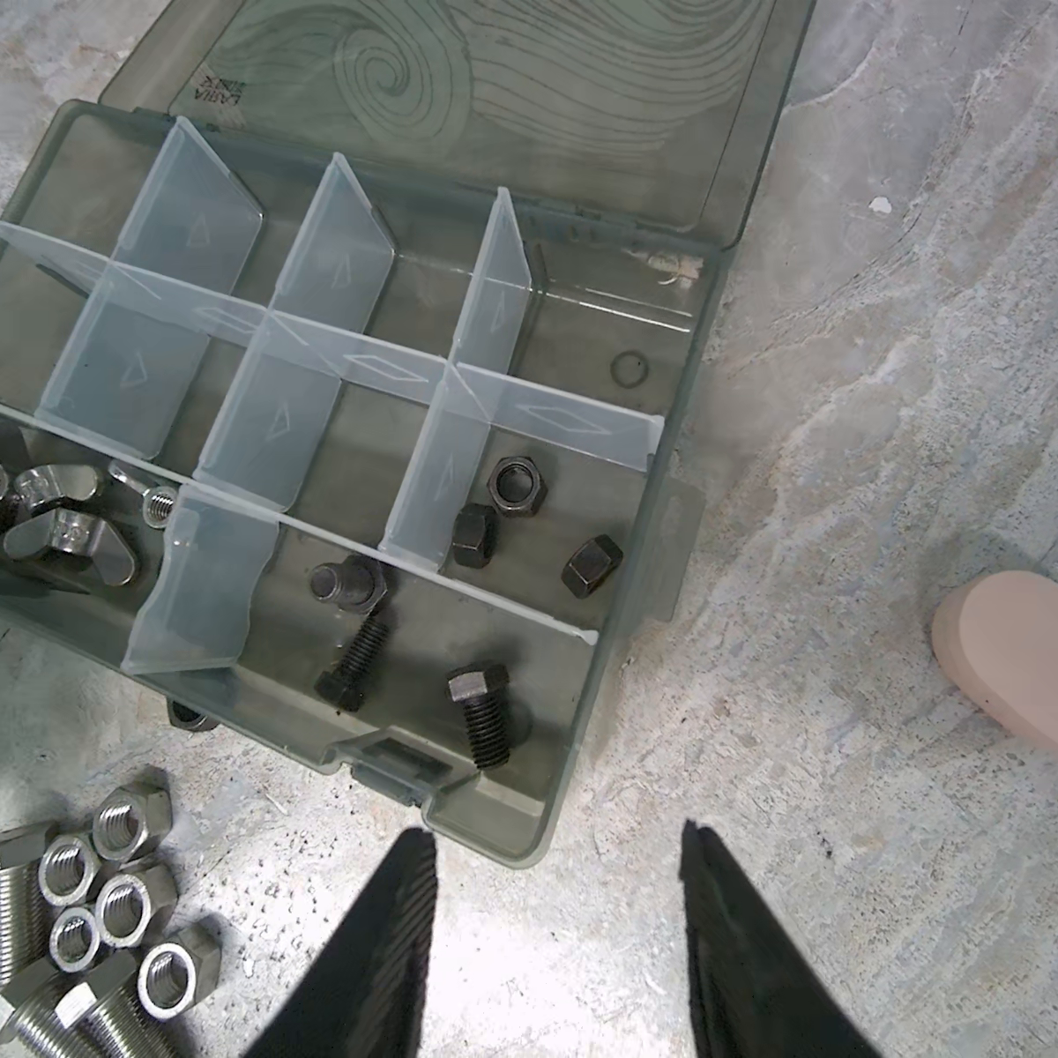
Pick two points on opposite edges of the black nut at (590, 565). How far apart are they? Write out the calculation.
Physical span ≈ 2.3 cm
Edges: (568, 588), (614, 542)
Span in the image = sqrt((614 - 568)^2 + (588 - 542)^2) = 65 px
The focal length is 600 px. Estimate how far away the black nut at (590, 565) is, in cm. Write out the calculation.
Depth = focal length * physical span / span in the image = 600 * 2.3 / 65 = 21.2 cm
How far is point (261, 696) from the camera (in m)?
0.23
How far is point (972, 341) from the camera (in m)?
0.23
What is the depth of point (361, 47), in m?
0.31
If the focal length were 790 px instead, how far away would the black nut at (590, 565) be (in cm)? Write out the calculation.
Depth = focal length * physical span / span in the image = 790 * 2.3 / 65 = 28.0 cm
